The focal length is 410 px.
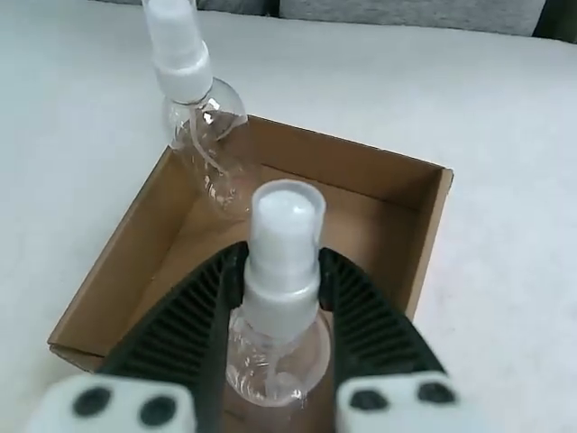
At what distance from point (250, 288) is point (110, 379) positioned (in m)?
0.053

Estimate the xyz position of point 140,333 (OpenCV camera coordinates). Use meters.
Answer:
(-0.036, 0.027, 0.094)

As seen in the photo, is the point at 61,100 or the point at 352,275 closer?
the point at 352,275

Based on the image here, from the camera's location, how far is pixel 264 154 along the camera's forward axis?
0.875ft

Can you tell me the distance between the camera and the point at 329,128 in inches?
11.51

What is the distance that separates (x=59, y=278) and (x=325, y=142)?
188mm

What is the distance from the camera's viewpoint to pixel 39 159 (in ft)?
0.999

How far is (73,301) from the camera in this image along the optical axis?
197mm

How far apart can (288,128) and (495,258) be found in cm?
14.2

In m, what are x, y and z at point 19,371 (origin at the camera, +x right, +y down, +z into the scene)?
(-0.162, 0.090, 0.236)

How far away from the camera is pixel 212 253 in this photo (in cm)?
25.5

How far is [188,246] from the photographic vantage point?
0.850 feet

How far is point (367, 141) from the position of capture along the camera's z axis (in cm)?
28.4

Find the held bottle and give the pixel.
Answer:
(275,356)

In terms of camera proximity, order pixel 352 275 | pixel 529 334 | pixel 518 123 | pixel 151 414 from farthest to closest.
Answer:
1. pixel 518 123
2. pixel 529 334
3. pixel 352 275
4. pixel 151 414

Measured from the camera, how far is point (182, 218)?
0.866ft

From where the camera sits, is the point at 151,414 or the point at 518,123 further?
the point at 518,123

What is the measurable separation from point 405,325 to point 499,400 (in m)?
0.147
